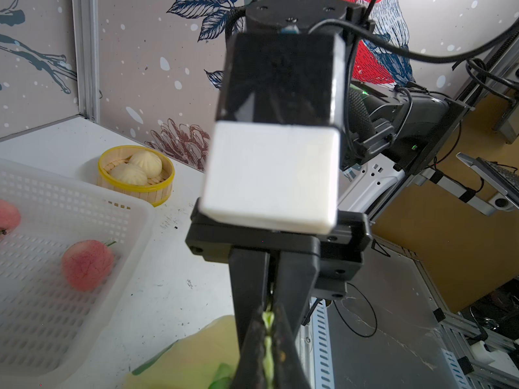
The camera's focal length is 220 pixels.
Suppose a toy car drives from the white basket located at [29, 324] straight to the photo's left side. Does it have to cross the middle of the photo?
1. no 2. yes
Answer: 1
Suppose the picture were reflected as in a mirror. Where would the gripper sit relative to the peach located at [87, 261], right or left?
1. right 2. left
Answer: 2
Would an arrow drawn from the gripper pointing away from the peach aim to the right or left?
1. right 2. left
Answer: 1
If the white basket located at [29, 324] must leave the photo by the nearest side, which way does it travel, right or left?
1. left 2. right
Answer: 1
